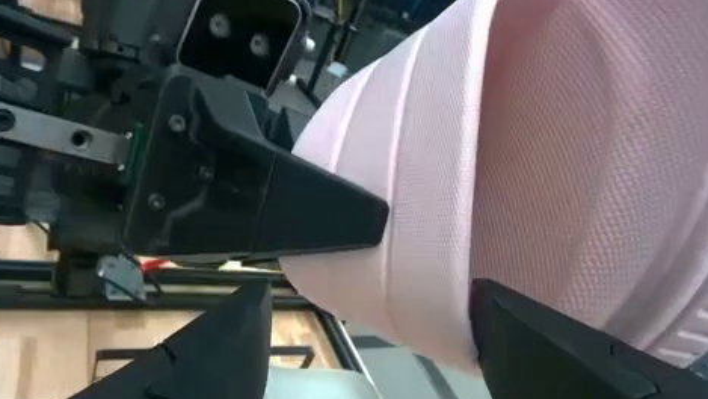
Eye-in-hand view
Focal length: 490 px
Camera distance of the spot at pixel 116,41?
[A] 8.3 inches
[B] 4.0 inches
Answer: [A]
Camera distance of the spot at pixel 30,189?
[A] 3.7 inches
[B] 2.5 inches
[C] 8.3 inches
[D] 5.5 inches
Answer: [D]
Camera distance of the spot at pixel 64,321?
[A] 6.4 inches
[B] 23.6 inches
[C] 12.3 inches
[D] 45.5 inches
Answer: [B]
Camera distance of the spot at pixel 283,132?
[A] 3.7 inches
[B] 6.3 inches
[C] 2.2 inches
Answer: [B]
Camera distance of the spot at pixel 8,295?
[A] 13.2 inches
[B] 39.8 inches
[C] 22.9 inches
[D] 7.6 inches
Answer: [C]
Camera distance of the spot at pixel 360,120?
[A] 2.7 inches
[B] 4.9 inches
[C] 1.5 inches
Answer: [B]
What is the Euclidean distance between the spot at pixel 283,132 and the spot at pixel 44,298?
[A] 15.9 inches
[B] 50.5 inches
[C] 34.4 inches
[D] 23.4 inches
Answer: [D]
